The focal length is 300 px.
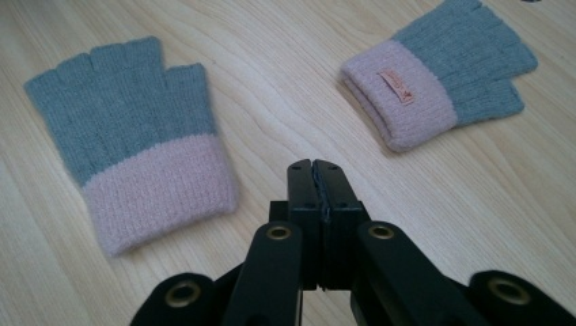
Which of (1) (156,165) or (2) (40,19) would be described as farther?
(2) (40,19)

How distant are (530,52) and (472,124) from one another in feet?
0.293

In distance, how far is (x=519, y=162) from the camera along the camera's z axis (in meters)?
0.211

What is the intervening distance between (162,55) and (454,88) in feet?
0.716

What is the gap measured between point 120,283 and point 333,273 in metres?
0.146

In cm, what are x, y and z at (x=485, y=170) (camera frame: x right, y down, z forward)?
(14.0, 0.5, 20.7)

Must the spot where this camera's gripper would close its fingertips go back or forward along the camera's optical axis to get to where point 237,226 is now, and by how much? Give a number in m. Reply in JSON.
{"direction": "forward", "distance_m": 0.070}

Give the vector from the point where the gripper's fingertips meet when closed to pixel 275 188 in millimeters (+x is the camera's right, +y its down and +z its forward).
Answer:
(-17, 10, 80)

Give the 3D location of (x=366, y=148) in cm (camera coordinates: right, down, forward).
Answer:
(5.5, -1.0, 20.7)

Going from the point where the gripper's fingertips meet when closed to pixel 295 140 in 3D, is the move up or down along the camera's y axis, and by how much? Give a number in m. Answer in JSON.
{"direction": "up", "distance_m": 0.022}

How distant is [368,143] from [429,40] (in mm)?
103

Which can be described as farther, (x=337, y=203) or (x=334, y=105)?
(x=334, y=105)

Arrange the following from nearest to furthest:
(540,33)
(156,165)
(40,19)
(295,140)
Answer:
(156,165), (295,140), (40,19), (540,33)

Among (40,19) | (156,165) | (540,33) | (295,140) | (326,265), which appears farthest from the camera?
(540,33)

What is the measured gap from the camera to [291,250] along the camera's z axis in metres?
0.064

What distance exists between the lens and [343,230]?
0.078m

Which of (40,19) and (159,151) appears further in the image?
(40,19)

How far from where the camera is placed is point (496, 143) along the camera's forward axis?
0.215 meters

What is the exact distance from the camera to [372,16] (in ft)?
0.822

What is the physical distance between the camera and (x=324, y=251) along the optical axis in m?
0.078

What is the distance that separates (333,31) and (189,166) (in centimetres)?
16.0

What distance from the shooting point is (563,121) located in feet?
0.738

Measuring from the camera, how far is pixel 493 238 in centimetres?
19.0

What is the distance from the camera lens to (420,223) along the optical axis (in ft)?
0.626

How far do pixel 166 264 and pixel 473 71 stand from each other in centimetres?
25.3

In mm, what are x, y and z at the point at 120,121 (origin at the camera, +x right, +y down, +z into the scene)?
(-109, -27, 191)

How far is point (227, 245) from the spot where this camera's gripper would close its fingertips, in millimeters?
91
